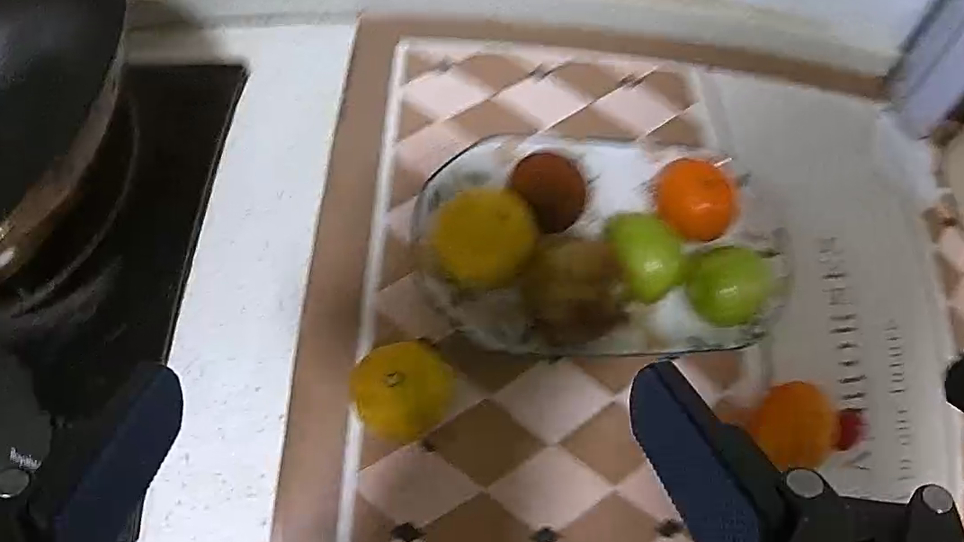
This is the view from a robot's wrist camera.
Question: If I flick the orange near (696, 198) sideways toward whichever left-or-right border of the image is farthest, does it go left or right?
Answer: left

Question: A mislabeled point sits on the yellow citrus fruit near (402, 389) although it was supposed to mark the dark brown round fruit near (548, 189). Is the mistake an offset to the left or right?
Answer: left

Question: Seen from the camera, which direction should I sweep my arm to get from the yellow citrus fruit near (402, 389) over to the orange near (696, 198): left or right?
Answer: right

